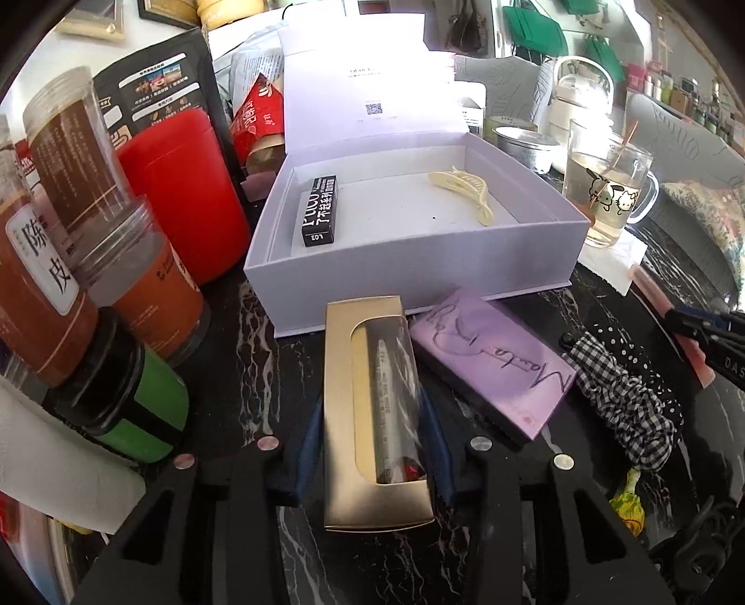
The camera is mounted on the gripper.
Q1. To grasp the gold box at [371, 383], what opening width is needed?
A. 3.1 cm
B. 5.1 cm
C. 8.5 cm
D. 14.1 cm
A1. A

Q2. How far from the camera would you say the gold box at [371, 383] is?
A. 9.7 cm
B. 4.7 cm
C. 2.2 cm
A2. A

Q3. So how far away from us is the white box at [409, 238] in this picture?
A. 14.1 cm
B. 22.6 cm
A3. A

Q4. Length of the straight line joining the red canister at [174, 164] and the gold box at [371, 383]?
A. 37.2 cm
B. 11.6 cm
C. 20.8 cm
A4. C

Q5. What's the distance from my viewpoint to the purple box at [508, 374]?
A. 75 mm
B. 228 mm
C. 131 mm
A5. C

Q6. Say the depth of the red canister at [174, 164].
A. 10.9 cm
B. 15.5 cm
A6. B

